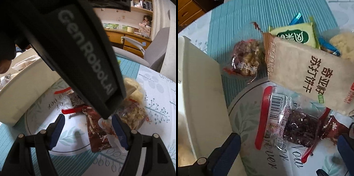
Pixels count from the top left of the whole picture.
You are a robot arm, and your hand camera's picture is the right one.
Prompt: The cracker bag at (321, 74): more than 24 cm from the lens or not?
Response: No

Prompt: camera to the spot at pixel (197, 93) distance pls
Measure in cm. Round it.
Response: 14 cm

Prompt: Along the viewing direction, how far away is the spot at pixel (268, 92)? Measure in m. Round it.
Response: 0.17 m

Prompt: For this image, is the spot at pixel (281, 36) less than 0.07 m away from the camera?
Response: No

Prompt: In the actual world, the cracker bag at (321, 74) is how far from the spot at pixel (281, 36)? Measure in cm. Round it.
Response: 6 cm

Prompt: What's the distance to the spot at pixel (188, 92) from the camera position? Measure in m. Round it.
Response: 0.12 m

